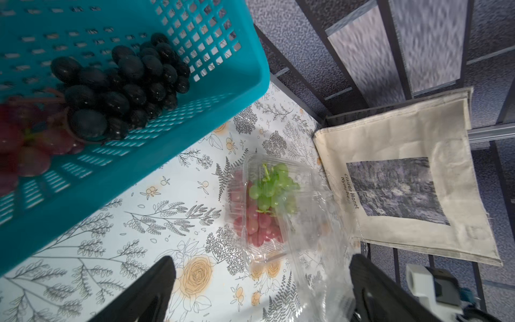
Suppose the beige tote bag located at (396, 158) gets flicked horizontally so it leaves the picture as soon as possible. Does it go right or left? Right.
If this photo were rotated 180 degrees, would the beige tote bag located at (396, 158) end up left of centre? Yes.
